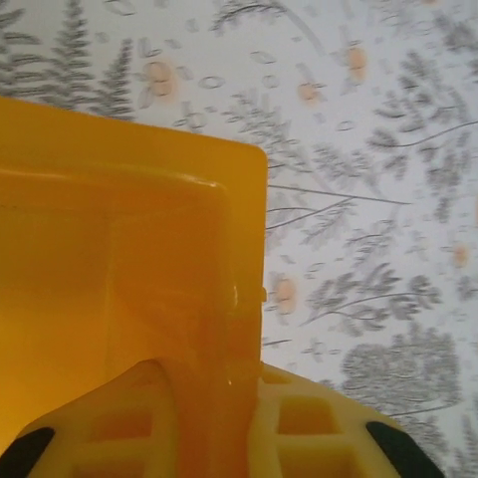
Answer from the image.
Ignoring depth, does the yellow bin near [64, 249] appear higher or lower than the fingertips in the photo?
higher
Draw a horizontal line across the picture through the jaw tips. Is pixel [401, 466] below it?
yes
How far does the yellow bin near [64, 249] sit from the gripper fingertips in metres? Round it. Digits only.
0.06
